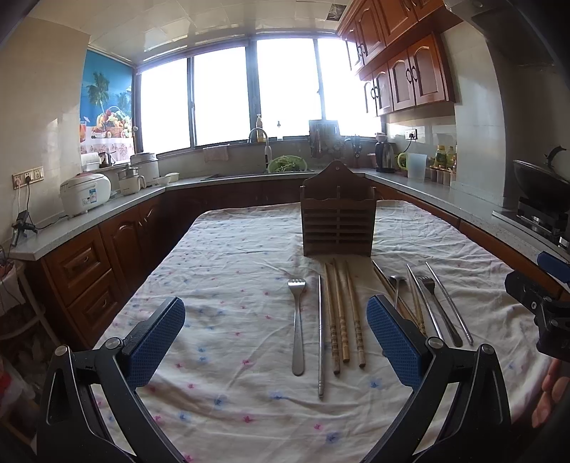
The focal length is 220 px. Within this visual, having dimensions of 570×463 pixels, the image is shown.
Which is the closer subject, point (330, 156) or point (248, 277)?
point (248, 277)

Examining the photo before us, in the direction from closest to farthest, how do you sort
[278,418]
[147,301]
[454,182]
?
[278,418], [147,301], [454,182]

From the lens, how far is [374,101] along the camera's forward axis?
4.921ft

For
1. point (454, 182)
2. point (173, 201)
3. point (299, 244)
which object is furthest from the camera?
point (173, 201)

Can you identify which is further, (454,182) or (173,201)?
(173,201)

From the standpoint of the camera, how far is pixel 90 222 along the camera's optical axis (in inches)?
29.06

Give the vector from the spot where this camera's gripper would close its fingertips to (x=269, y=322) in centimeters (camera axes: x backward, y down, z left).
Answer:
(-13.9, 8.0, 0.5)

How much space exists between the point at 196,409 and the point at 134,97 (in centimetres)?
277.1

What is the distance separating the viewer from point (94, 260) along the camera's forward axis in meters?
0.751

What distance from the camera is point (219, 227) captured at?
64.2 cm

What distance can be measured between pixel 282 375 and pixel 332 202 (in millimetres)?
306

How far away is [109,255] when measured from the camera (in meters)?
0.865

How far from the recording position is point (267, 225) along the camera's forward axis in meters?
0.627

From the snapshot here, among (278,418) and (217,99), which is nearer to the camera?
(278,418)

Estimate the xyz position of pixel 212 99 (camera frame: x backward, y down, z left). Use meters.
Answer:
(-1.887, -1.377, 0.631)

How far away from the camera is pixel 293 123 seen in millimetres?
1943

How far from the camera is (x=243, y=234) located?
0.579 metres

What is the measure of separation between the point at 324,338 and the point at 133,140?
2.557m

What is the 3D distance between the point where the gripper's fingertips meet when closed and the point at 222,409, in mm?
139

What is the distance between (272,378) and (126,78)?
109.17 inches

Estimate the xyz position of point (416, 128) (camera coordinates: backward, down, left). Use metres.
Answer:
(-1.373, -0.860, -1.167)

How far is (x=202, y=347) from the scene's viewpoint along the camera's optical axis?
230mm

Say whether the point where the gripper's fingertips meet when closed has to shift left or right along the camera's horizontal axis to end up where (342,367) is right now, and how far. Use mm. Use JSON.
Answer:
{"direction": "right", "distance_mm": 72}

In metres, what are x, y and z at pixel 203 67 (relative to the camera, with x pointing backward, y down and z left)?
(-1.750, -1.761, 0.747)

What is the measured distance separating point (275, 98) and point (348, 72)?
79.1cm

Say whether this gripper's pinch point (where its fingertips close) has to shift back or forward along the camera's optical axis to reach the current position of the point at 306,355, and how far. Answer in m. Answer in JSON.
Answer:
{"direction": "forward", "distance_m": 0.085}

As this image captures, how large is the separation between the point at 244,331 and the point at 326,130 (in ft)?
5.774
